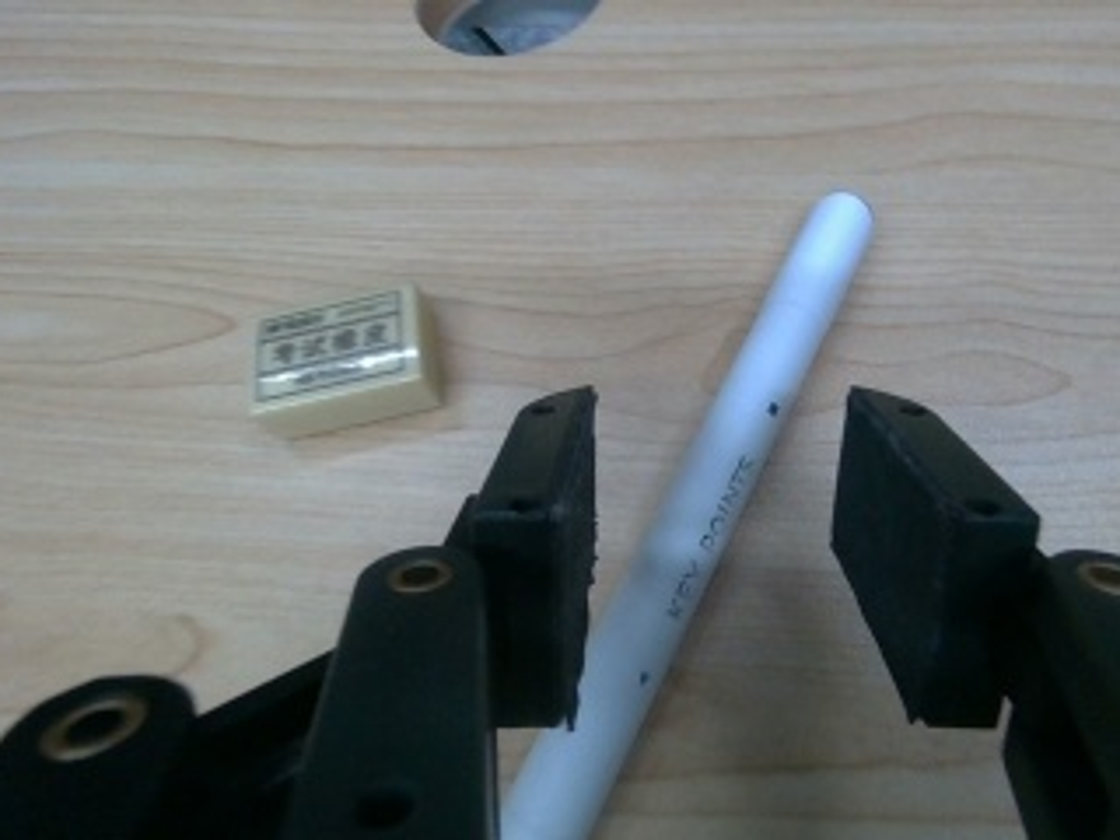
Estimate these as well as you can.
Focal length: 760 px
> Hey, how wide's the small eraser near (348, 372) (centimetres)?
Close to 2.4 cm.
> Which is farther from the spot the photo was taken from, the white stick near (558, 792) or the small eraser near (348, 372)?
That would be the small eraser.
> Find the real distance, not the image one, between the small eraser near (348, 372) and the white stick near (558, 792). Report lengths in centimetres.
Somewhere around 7.9 cm.
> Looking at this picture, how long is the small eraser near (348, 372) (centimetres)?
Probably 3.3 cm.
